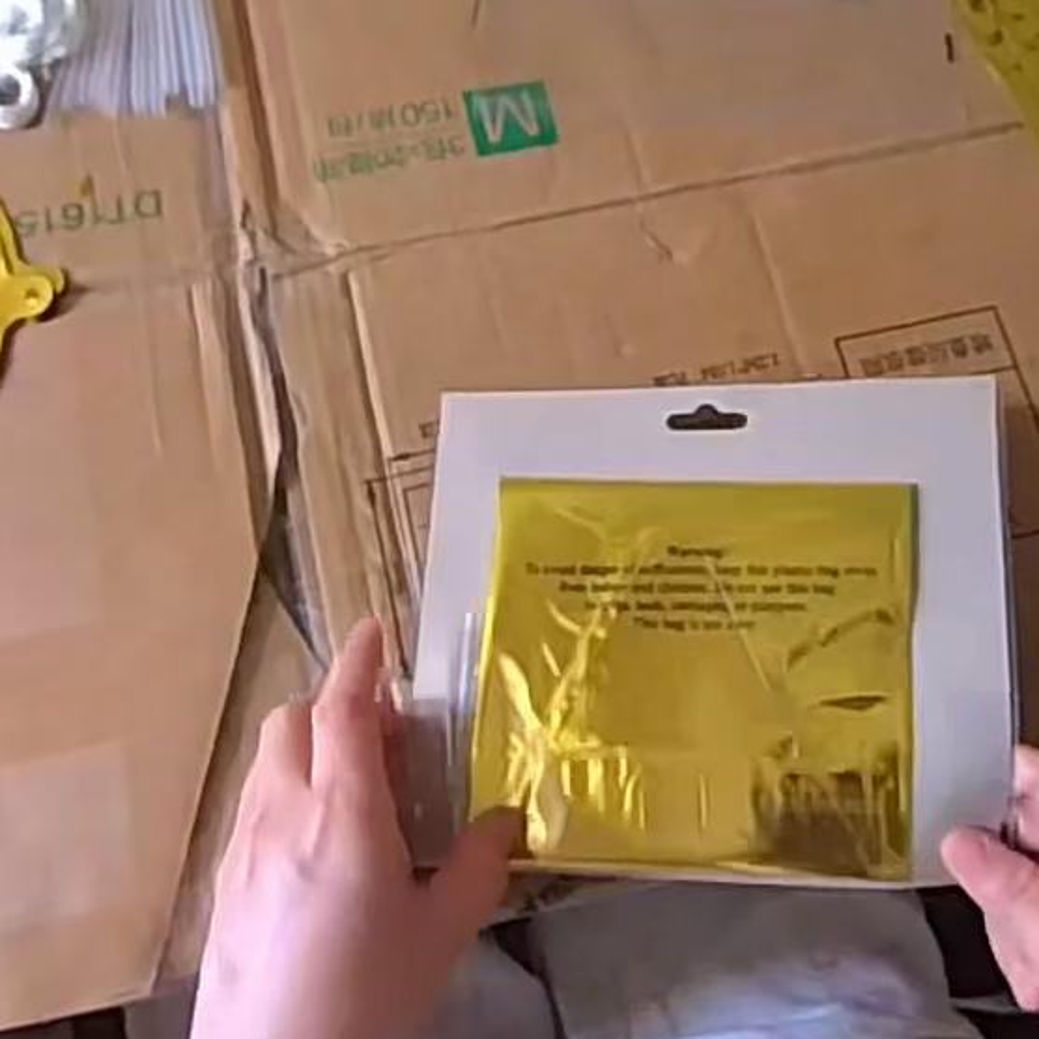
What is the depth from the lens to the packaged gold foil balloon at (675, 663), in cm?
41.5
